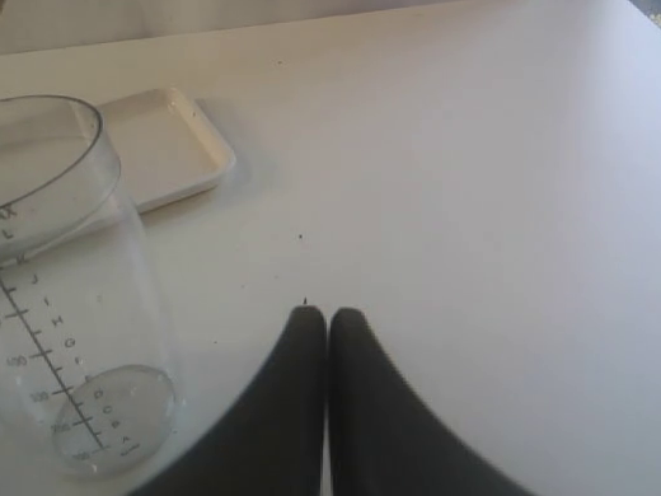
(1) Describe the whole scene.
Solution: A pale tabletop fills most of the view and is largely empty apart from a few small dark specks. On the left, a clear container with printed markings stands in front of a shallow cream tray. Dark gripper fingers reach in from the bottom edge.
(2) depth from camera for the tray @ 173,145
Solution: approx. 20.3 inches
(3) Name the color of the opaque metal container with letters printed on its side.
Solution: It isn't opaque metal; it's clear and see-through.
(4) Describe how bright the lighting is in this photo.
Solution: Fairly dim and soft
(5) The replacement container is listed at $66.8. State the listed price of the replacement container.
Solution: $66.8
